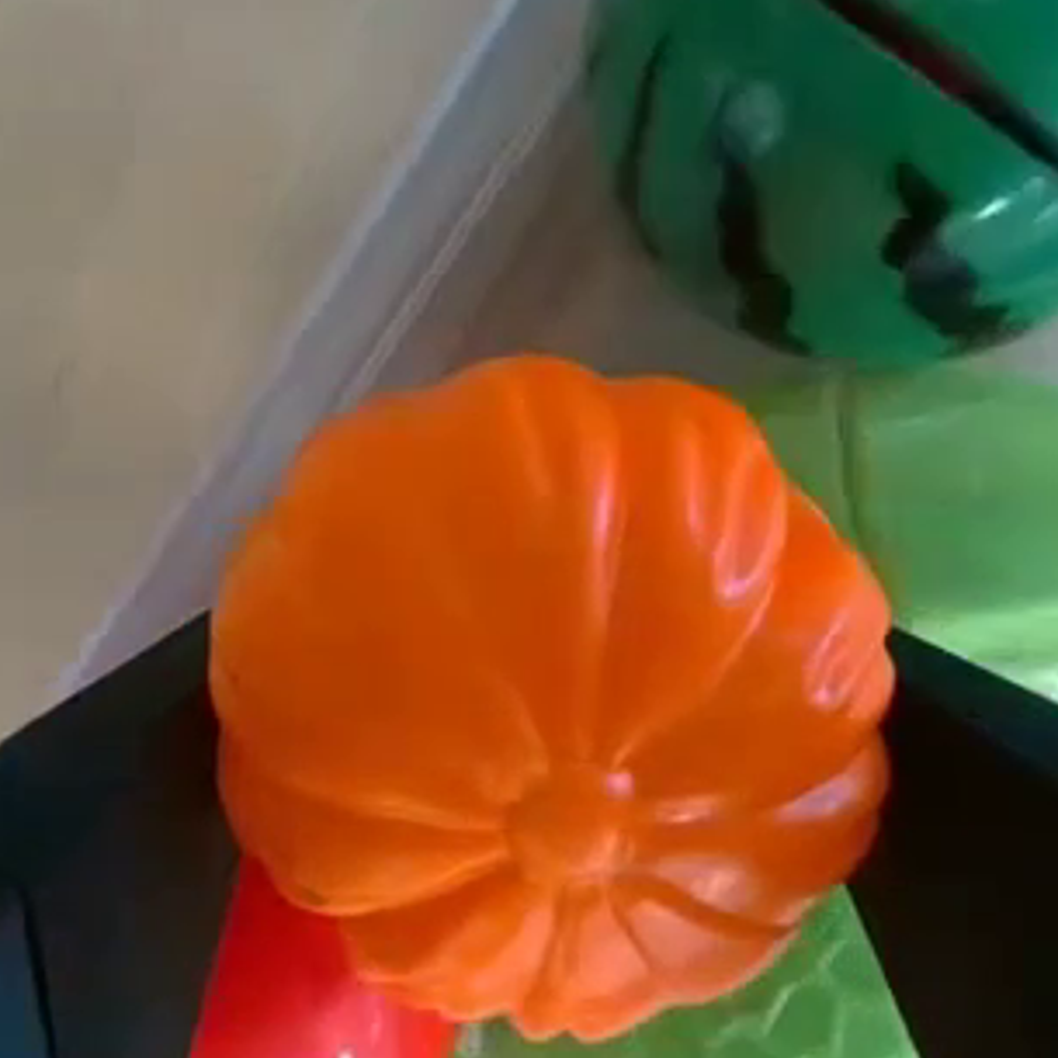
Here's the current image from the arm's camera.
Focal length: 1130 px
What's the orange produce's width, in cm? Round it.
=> 5
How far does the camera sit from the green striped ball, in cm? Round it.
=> 10
